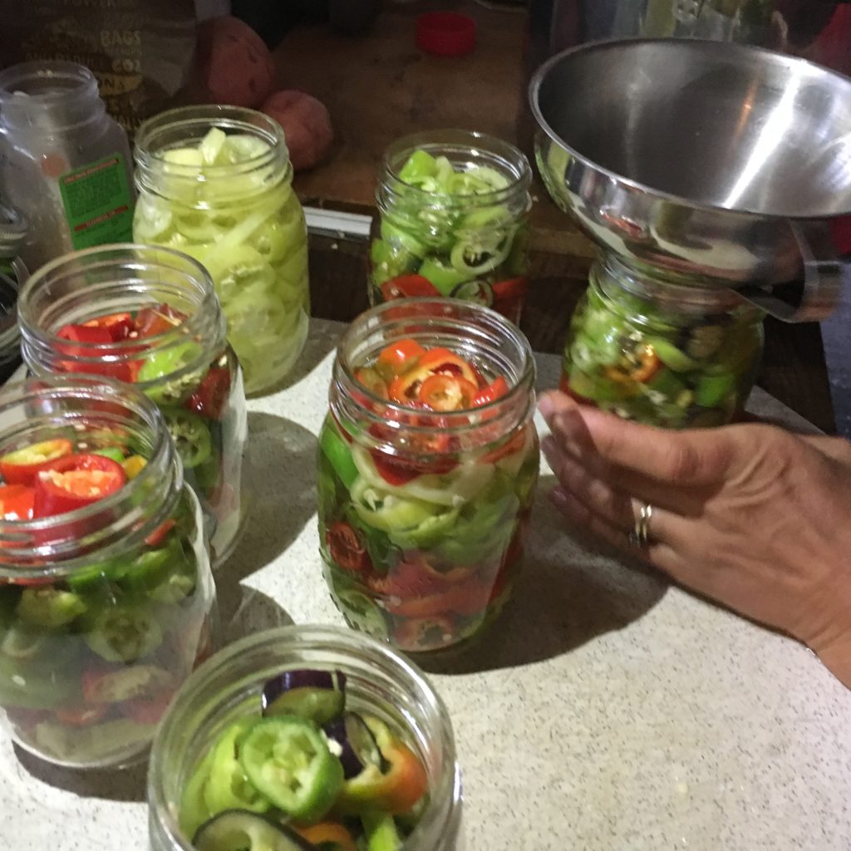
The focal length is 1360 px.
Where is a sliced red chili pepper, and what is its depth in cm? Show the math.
Pixel: (76, 484)
Edges: (35, 497), (120, 467)
Apparent span = √((120 - 35)² + (497 - 467)²) = 90 px
True span ≈ 2.8 cm
Distance = focal length · true span / apparent span = 1360 · 2.8 / 90 = 42.3 cm
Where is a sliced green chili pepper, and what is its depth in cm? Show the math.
Pixel: (292, 766)
Edges: (254, 724), (329, 808)
Apparent span = √((329 - 254)² + (808 - 724)²) = 113 px
True span ≈ 3.2 cm
Distance = focal length · true span / apparent span = 1360 · 3.2 / 113 = 38.5 cm
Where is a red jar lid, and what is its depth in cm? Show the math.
Pixel: (446, 33)
Edges: (417, 30), (474, 36)
Apparent span = √((474 - 417)² + (36 - 30)²) = 57 px
True span ≈ 3.7 cm
Distance = focal length · true span / apparent span = 1360 · 3.7 / 57 = 88.3 cm
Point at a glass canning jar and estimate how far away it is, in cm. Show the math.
Pixel: (427, 480)
Edges: (412, 651), (442, 298)
Apparent span = √((442 - 412)² + (651 - 298)²) = 354 px
True span ≈ 12.1 cm
Distance = focal length · true span / apparent span = 1360 · 12.1 / 354 = 46.5 cm
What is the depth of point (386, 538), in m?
0.459
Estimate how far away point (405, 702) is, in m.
0.408
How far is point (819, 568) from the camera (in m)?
0.510
